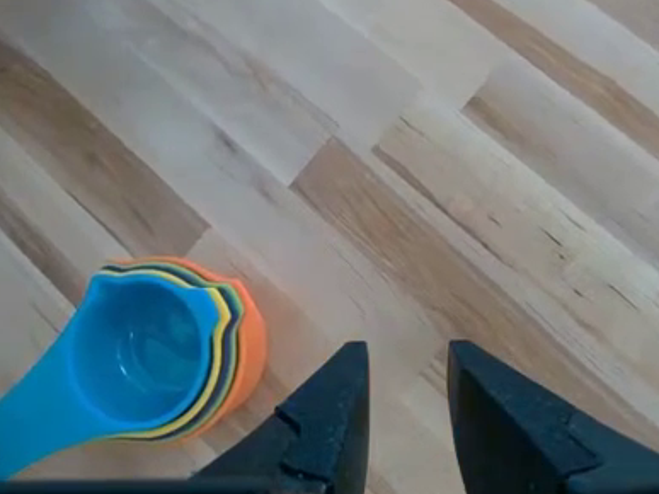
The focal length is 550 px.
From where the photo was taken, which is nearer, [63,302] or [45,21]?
[63,302]

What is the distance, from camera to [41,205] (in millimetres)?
338

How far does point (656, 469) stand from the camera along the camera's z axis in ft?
0.187

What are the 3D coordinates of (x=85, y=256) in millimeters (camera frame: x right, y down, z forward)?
(-140, 6, 328)

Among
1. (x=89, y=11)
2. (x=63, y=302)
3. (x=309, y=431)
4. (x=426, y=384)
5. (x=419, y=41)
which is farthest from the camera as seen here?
(x=89, y=11)

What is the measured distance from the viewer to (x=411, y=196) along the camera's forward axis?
294 mm

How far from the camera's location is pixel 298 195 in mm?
306

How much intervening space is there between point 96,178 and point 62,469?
6.57 inches

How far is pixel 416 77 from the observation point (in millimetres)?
302

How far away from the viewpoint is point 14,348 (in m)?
0.329

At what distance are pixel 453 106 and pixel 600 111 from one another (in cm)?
7.5

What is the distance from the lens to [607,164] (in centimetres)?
27.5

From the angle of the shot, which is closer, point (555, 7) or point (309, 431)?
point (309, 431)

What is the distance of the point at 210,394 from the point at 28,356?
152mm

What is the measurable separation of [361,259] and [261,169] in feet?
0.250

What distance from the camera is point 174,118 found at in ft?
1.076

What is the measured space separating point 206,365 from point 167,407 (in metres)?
0.028

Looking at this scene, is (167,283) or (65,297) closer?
(167,283)

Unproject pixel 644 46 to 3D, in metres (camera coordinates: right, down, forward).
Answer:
(0.163, -0.103, 0.279)

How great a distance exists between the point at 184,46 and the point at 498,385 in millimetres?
307

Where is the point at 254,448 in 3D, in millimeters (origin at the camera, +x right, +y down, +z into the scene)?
(-9, 23, 64)

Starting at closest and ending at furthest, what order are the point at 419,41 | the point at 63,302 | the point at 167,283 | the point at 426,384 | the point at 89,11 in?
the point at 167,283 < the point at 426,384 < the point at 419,41 < the point at 63,302 < the point at 89,11

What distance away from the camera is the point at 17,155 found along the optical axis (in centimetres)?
34.6
